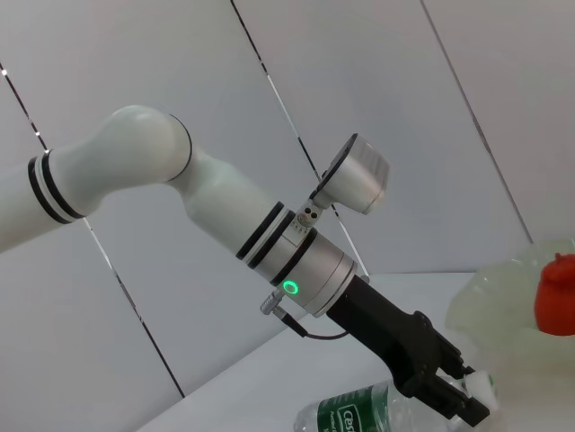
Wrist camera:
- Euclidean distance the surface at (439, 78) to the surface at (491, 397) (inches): 15.7
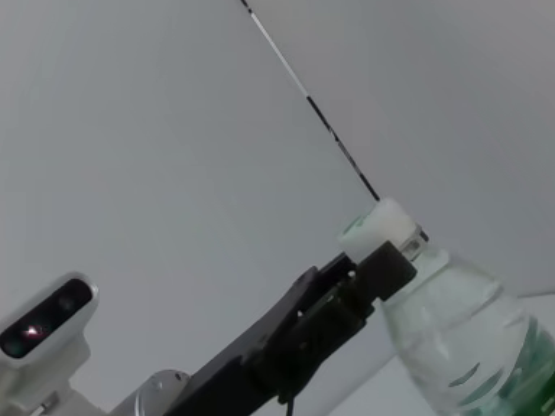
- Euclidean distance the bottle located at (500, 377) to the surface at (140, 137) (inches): 23.3
